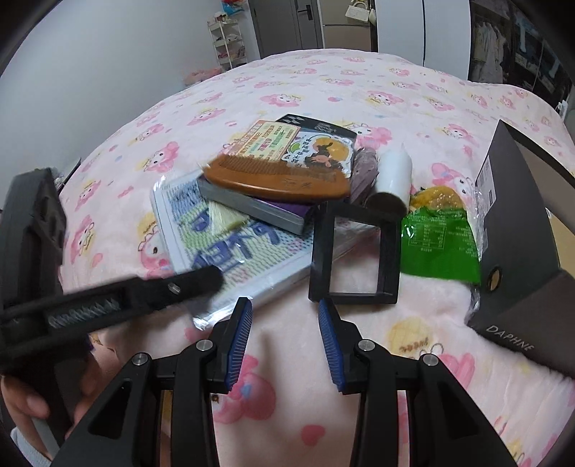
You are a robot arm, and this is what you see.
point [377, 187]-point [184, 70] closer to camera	point [377, 187]
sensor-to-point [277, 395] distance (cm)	13
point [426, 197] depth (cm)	18
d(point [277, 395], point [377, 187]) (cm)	19
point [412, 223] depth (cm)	17
